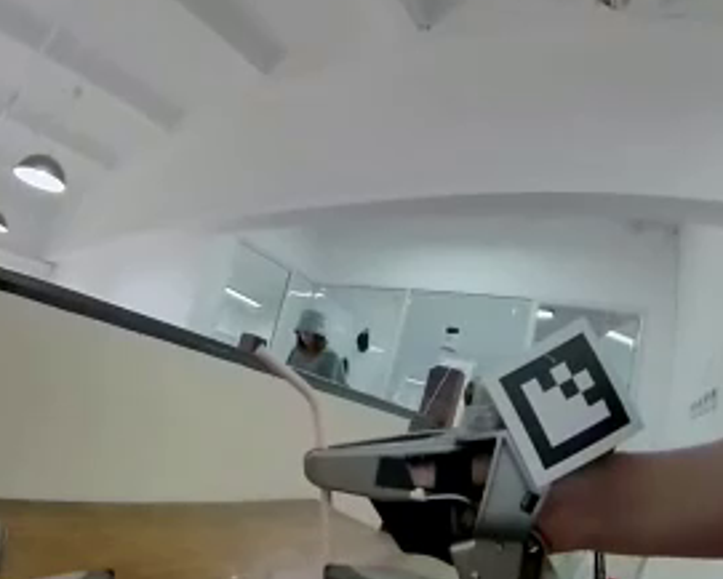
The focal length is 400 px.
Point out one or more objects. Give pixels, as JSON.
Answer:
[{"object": "straw", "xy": [316, 412]}]

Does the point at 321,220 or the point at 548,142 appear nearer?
the point at 548,142

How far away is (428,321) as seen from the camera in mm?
4394

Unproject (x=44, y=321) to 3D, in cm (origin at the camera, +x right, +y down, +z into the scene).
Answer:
(-37.8, 2.4, 39.0)

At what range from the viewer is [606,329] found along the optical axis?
3765mm

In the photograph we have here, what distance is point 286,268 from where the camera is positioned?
16.239 ft

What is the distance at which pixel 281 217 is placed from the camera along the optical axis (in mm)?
3098

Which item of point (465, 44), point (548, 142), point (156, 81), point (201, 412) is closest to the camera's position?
point (201, 412)

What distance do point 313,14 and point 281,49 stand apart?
1.846ft

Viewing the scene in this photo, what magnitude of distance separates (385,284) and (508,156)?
272.9cm

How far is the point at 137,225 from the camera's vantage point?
13.879 ft

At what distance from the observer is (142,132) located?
4.167 metres

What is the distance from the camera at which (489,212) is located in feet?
7.717

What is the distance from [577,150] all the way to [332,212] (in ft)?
5.069

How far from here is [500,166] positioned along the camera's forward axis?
2.188 metres

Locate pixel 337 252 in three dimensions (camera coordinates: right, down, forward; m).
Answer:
(-0.259, -0.418, 4.596)

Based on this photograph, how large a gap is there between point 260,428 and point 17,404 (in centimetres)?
45.9

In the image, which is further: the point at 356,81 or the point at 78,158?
the point at 78,158
